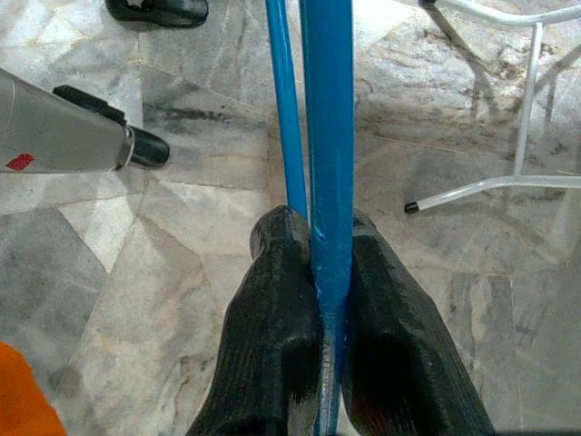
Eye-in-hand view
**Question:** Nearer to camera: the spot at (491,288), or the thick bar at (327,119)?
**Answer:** the thick bar at (327,119)

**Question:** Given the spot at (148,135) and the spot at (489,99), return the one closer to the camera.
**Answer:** the spot at (148,135)

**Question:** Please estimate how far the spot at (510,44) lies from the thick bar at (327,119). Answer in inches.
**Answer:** approximately 41.8 inches

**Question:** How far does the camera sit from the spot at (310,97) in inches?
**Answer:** approximately 2.4 inches

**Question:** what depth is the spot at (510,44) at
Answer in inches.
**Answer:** approximately 35.1 inches

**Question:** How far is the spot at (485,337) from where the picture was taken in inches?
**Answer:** approximately 38.8 inches

